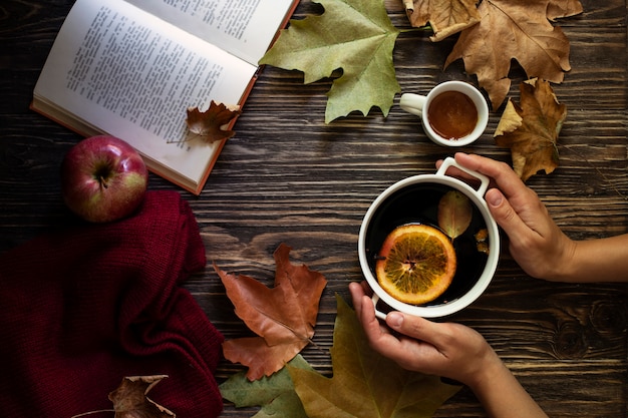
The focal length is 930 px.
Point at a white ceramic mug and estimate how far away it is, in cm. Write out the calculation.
Location: (384, 218)
Edge pixels: (402, 310), (450, 157)
Size in pixels = sqrt((450 - 402)**2 + (310 - 157)**2) = 160 px
True size ~ 14.7 cm
Distance from the camera = focal length * true size / size in pixels = 930 * 14.7 / 160 = 85.4 cm
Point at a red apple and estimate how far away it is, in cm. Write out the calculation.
Location: (103, 178)
Edge pixels: (61, 173), (146, 184)
Size in pixels = sqrt((146 - 61)**2 + (184 - 173)**2) = 86 px
True size ~ 8.0 cm
Distance from the camera = focal length * true size / size in pixels = 930 * 8.0 / 86 = 86.5 cm
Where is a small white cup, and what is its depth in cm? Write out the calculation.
Location: (427, 100)
Edge pixels: (399, 101), (488, 119)
Size in pixels = sqrt((488 - 399)**2 + (119 - 101)**2) = 91 px
True size ~ 8.5 cm
Distance from the camera = focal length * true size / size in pixels = 930 * 8.5 / 91 = 86.9 cm
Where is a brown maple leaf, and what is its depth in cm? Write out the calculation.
Location: (273, 315)
Edge pixels: (248, 378), (290, 249)
Size in pixels = sqrt((290 - 248)**2 + (378 - 249)**2) = 136 px
True size ~ 13.1 cm
Distance from the camera = focal length * true size / size in pixels = 930 * 13.1 / 136 = 89.6 cm
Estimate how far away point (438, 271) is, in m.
0.868
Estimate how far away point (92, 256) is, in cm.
88.6
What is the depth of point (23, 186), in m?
0.907
